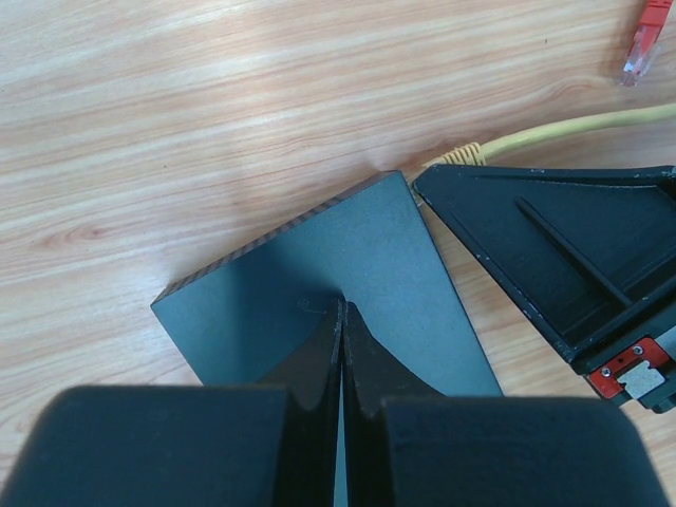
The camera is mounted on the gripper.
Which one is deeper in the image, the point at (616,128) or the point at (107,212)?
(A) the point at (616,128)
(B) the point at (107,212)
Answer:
A
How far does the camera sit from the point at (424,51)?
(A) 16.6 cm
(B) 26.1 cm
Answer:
A
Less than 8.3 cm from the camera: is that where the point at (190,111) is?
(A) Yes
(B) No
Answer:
B
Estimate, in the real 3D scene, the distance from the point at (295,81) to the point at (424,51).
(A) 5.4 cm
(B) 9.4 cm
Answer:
A
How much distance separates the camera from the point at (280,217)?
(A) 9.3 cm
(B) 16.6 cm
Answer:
B
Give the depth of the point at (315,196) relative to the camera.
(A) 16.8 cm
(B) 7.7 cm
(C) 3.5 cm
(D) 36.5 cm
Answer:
A
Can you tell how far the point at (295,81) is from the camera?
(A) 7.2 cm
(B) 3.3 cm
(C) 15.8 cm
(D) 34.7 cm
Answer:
C
